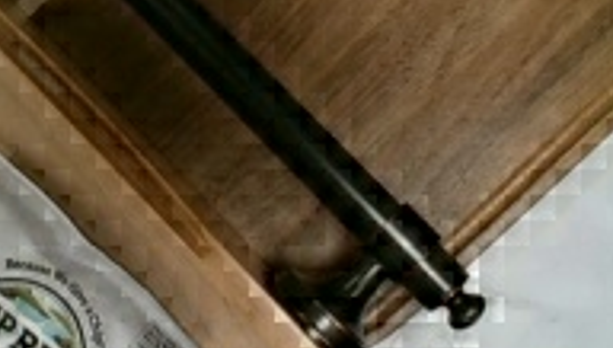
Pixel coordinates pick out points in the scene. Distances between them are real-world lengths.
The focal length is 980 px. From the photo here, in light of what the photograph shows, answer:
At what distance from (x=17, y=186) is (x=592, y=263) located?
0.258m

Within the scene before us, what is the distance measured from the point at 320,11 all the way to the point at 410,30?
42 mm

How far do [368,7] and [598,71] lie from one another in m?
0.106

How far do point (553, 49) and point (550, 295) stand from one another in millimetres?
111

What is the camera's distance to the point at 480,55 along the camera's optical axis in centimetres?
44.8

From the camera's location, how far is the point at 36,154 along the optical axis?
43.2 cm

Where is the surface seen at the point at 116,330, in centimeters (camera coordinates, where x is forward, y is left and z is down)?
(40.7, 7.8, 6.4)

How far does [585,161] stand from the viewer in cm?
45.9

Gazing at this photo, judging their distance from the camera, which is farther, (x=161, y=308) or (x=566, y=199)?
(x=566, y=199)

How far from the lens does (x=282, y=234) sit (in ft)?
1.464

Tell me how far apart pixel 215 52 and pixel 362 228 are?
88 millimetres

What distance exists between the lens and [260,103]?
38.0cm

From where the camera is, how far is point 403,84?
448 mm

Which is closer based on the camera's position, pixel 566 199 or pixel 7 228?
pixel 7 228

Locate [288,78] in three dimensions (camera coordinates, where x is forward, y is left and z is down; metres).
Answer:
(0.450, 0.008, -0.044)

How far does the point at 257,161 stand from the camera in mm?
448

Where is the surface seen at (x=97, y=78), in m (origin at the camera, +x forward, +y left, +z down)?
(0.452, 0.097, -0.044)

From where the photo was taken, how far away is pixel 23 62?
0.361m

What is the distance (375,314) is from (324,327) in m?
0.088

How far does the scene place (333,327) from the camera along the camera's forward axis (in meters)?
0.361
